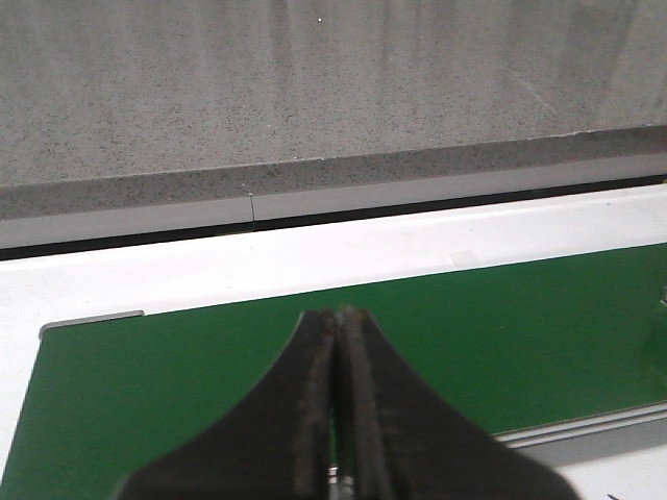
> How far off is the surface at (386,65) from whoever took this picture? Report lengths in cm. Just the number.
73.1
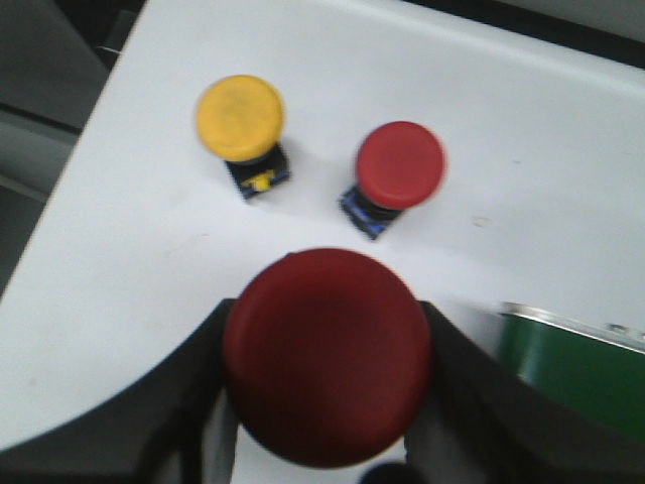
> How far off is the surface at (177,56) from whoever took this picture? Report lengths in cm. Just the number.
29.7
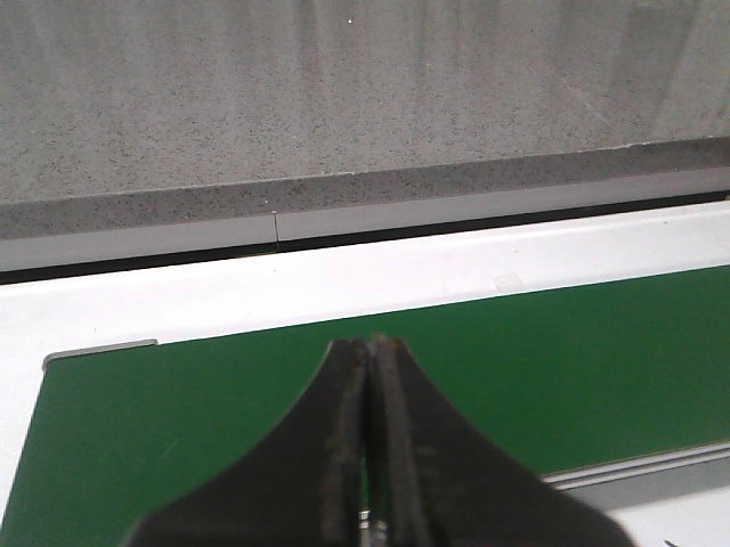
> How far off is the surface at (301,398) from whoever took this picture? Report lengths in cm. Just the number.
9.1
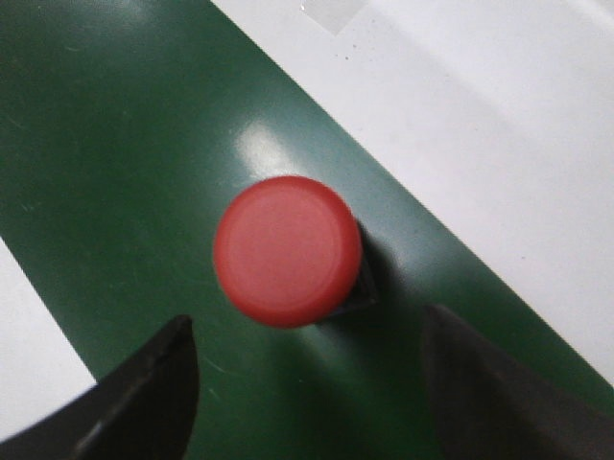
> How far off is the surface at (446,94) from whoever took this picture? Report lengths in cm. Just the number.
26.0
